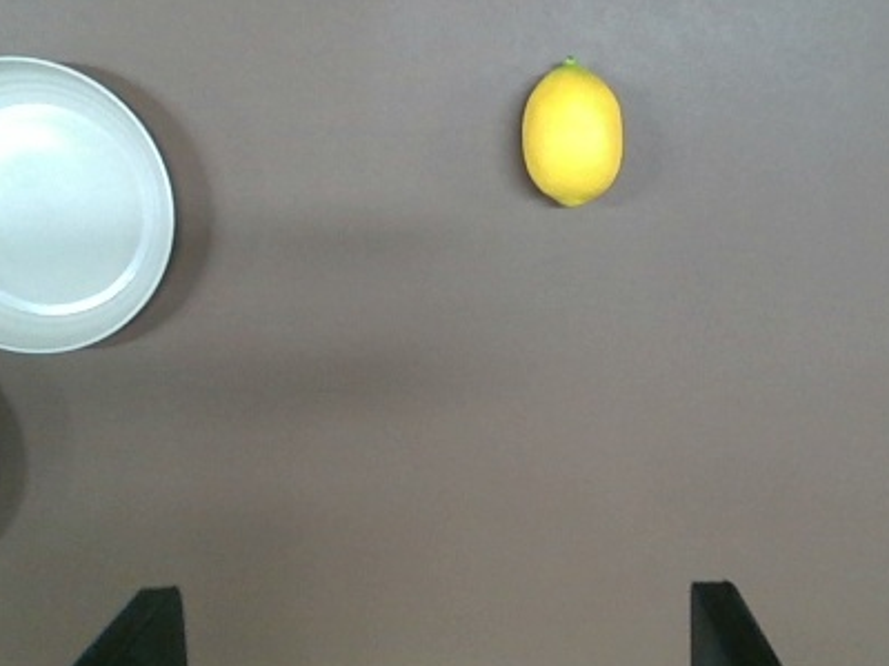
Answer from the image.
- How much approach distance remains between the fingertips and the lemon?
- 38.2cm
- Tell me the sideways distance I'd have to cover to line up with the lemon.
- 6.1cm right
